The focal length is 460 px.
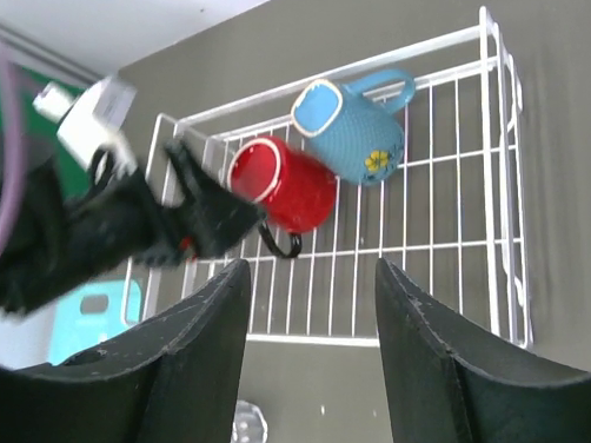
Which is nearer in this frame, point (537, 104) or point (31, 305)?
point (31, 305)

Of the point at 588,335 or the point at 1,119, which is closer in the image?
the point at 588,335

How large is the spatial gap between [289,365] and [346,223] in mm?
177

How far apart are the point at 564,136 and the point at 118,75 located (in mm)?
862

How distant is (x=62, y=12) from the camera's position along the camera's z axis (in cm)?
80.5

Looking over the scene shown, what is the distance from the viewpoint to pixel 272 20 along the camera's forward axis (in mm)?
708

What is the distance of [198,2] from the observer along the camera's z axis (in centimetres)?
75.3

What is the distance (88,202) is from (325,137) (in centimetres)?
19.8

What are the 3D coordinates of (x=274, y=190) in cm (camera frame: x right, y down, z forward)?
(-1.9, -3.0, 44.1)

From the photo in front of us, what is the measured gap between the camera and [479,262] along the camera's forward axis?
432mm

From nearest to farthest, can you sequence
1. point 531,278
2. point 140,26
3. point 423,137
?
1. point 531,278
2. point 423,137
3. point 140,26

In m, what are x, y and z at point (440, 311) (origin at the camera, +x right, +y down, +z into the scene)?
(0.031, 0.019, 0.099)

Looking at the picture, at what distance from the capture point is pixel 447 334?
0.284 feet

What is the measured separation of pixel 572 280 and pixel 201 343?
39.0cm

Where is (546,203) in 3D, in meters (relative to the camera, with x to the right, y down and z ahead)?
(0.231, -0.017, 0.407)

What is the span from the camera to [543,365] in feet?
0.23

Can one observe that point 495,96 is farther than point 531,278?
Yes

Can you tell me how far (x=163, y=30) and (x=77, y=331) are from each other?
0.55 m

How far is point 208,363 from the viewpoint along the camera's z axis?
0.09 meters

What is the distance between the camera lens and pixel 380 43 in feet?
1.86

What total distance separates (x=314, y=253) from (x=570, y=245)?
27.1 centimetres

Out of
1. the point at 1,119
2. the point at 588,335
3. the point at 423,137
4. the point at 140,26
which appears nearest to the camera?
the point at 588,335

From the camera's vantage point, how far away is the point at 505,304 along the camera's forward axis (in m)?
0.41
